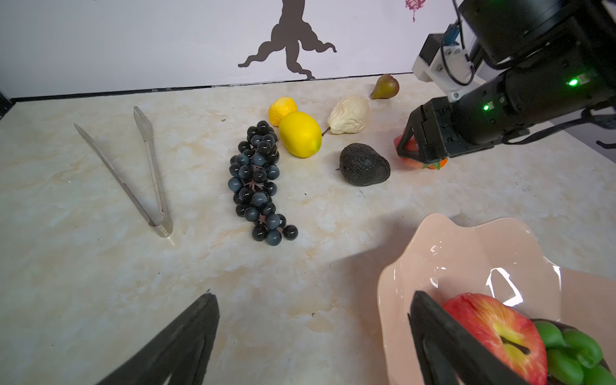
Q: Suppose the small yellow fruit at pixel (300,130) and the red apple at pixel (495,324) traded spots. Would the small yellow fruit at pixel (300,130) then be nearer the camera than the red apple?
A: yes
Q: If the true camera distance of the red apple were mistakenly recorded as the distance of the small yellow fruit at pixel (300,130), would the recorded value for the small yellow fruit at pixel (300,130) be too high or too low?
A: too low
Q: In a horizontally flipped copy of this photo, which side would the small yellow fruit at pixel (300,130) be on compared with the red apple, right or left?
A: right
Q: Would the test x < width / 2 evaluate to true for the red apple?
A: no
